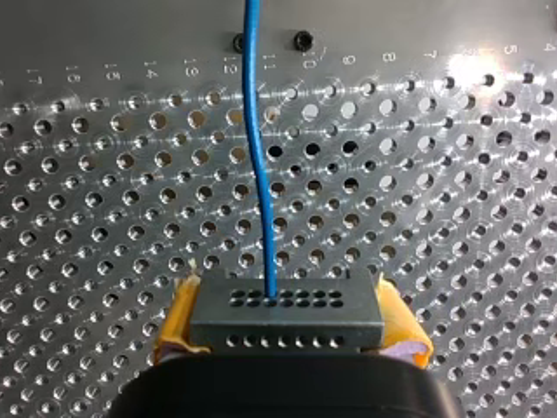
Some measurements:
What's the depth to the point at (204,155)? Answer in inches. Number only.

11.1

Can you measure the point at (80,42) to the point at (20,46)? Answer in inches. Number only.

1.2

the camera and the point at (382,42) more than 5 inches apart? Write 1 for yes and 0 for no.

1

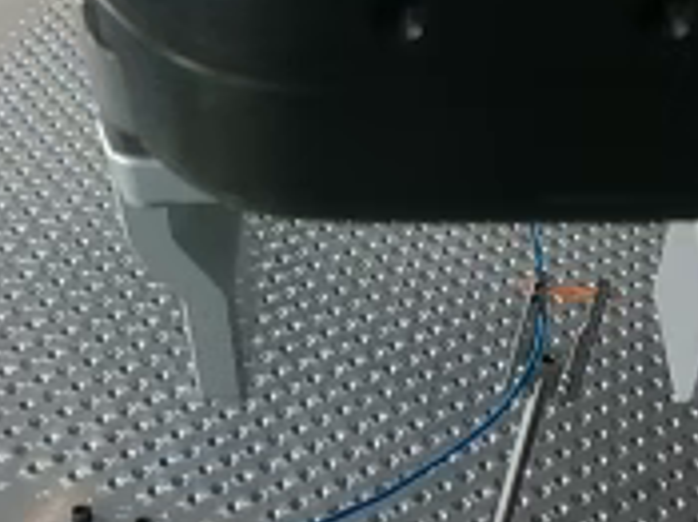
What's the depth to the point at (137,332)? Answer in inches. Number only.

26.8

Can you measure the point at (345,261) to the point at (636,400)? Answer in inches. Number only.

7.8

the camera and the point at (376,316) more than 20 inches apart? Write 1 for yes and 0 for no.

1

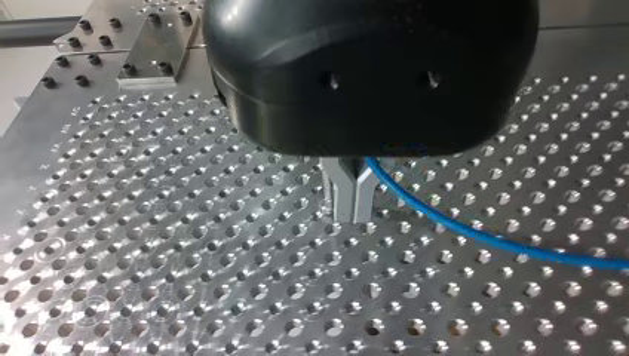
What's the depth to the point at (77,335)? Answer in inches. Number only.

9.3

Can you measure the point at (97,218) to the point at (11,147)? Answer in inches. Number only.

4.4

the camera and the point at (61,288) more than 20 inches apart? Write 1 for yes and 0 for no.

0

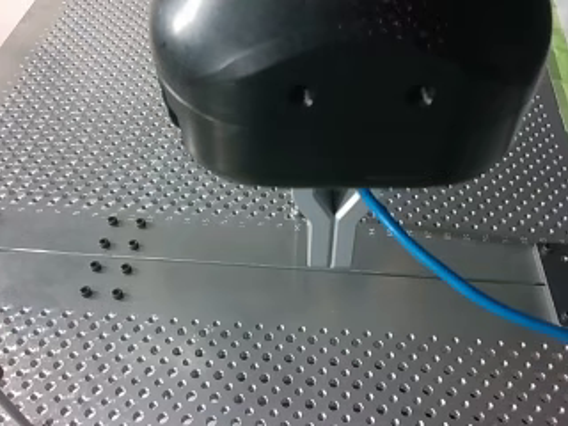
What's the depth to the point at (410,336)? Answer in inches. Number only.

19.4

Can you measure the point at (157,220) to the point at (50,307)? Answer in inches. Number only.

5.4

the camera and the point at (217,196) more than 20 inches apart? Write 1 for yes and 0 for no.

1

